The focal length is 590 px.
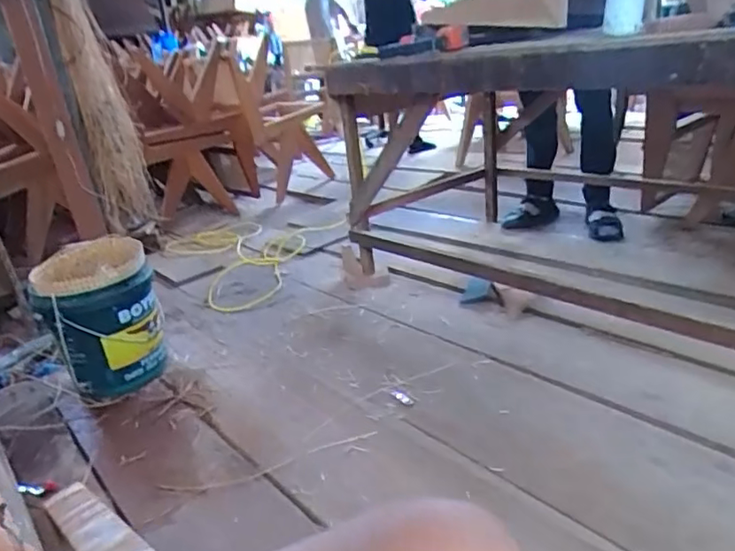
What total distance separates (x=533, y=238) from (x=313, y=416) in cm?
129.3

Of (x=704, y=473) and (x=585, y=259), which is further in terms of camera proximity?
(x=585, y=259)

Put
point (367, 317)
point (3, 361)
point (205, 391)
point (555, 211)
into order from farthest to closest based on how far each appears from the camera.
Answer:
point (555, 211)
point (3, 361)
point (367, 317)
point (205, 391)

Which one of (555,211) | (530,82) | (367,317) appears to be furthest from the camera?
(555,211)

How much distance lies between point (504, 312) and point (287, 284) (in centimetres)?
87.2

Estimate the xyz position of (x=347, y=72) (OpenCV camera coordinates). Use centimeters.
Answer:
(-6.1, -61.8, 178.1)

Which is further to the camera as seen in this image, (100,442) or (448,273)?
(448,273)

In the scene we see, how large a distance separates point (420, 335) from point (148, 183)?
5.408ft

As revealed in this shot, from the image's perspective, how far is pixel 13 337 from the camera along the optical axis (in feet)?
7.260

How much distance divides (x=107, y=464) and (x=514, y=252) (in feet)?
5.052

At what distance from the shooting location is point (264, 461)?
4.181 feet

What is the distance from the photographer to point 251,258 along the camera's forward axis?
2.563 meters

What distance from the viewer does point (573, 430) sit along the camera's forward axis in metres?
1.231

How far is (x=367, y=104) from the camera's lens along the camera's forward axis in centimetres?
179.4

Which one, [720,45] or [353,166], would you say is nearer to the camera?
[720,45]

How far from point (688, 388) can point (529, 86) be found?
735 millimetres

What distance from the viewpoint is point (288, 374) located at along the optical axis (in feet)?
5.276

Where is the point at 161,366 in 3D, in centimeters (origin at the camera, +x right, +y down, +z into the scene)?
(-60.8, 26.8, 173.2)

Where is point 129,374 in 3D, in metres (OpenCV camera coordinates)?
(-0.670, 0.278, 1.651)

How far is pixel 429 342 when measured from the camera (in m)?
1.678

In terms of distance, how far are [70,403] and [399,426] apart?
0.951 meters

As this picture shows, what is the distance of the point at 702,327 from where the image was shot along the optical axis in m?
1.189

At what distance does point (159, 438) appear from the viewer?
141.5cm
